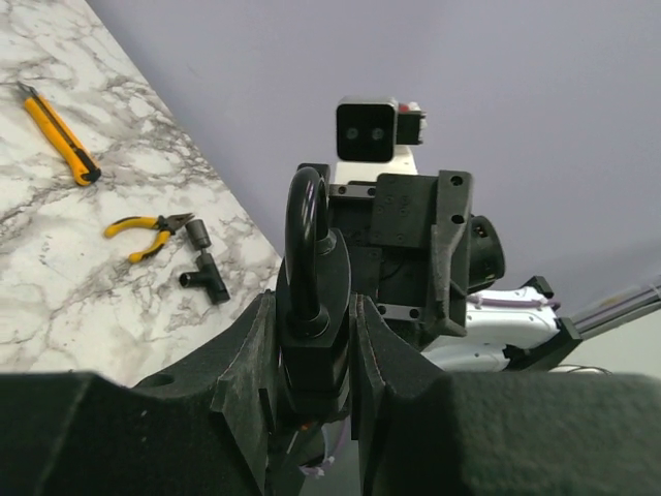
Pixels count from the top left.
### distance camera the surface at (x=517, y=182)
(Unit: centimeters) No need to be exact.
67 cm.

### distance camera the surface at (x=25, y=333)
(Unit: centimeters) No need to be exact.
37 cm.

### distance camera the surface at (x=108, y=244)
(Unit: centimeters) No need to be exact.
49 cm.

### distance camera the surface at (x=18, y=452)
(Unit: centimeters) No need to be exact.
3 cm.

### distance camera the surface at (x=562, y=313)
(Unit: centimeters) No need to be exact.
73 cm.

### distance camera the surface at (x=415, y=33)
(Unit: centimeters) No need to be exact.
64 cm.

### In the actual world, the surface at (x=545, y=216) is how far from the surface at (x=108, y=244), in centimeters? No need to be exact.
66 cm.

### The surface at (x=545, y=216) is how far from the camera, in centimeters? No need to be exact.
68 cm.

